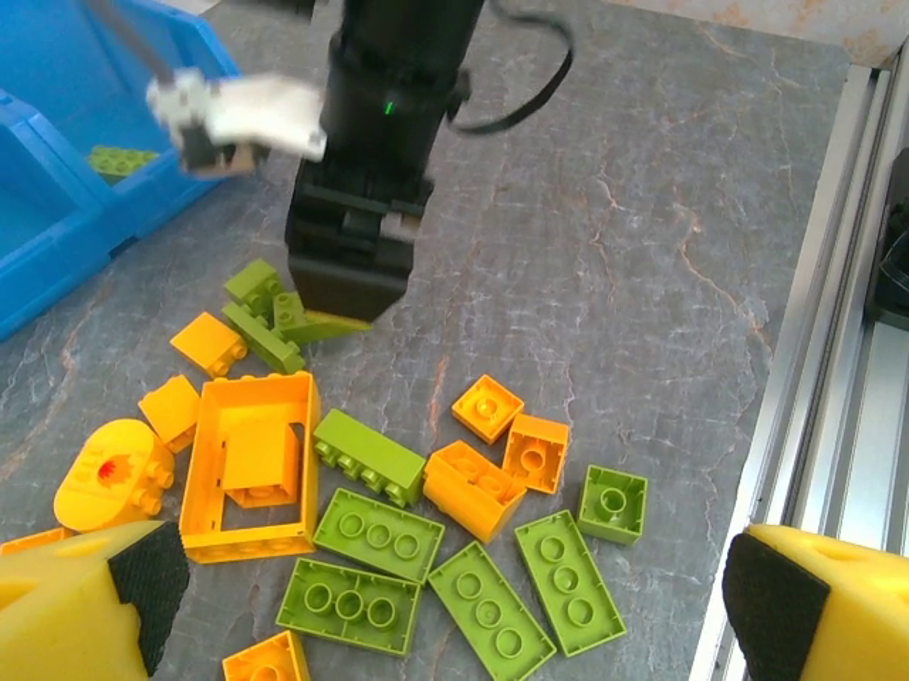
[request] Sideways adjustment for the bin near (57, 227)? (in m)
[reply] Left: 0.273 meters.
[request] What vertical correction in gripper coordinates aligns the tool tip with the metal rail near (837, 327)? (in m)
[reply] Down: 0.083 meters.
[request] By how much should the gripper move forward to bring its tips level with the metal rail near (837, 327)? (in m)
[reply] Approximately 0.279 meters.
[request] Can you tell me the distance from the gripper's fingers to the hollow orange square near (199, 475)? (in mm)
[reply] Approximately 252 millimeters.
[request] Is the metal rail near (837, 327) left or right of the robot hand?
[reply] Right.
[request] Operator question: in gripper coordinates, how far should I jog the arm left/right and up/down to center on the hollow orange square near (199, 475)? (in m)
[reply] Left: 0.139 meters; down: 0.125 meters.
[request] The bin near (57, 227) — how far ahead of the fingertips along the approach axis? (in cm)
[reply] Approximately 30.1 centimeters.
